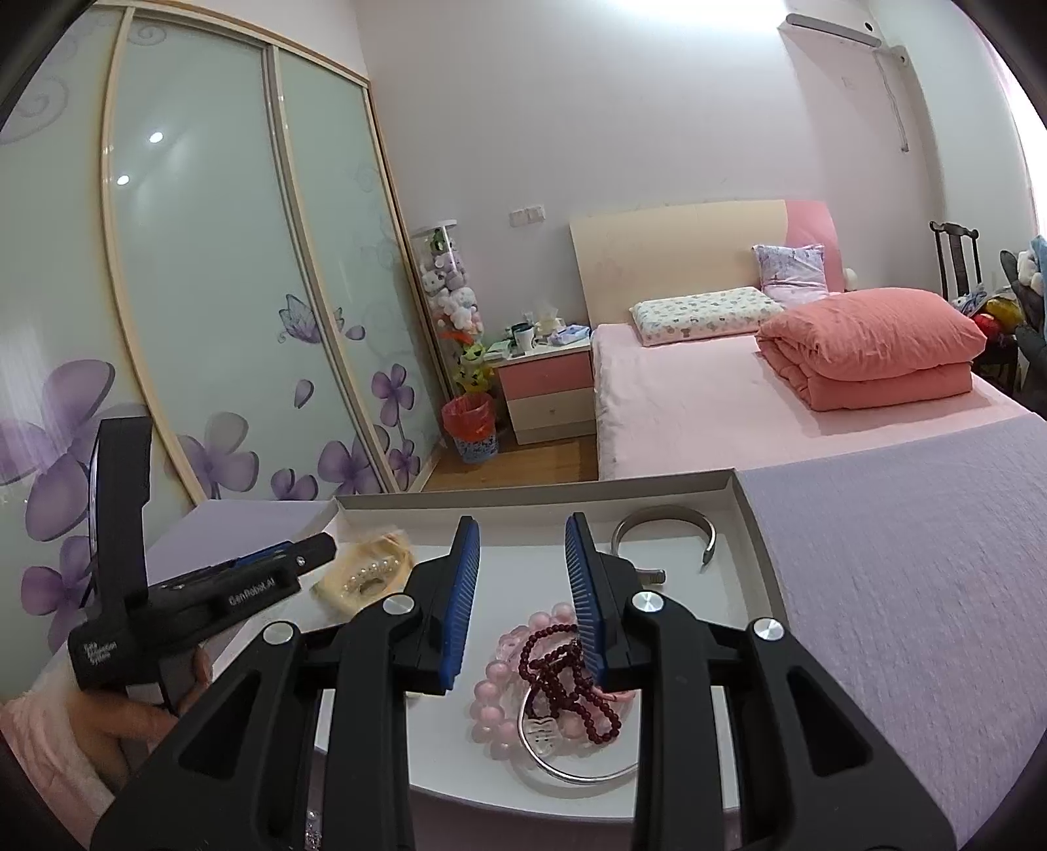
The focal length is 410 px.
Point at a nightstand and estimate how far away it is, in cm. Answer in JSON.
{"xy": [547, 385], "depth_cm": 187.1}
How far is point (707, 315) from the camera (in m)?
1.493
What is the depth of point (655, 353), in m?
1.483
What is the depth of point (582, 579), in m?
0.096
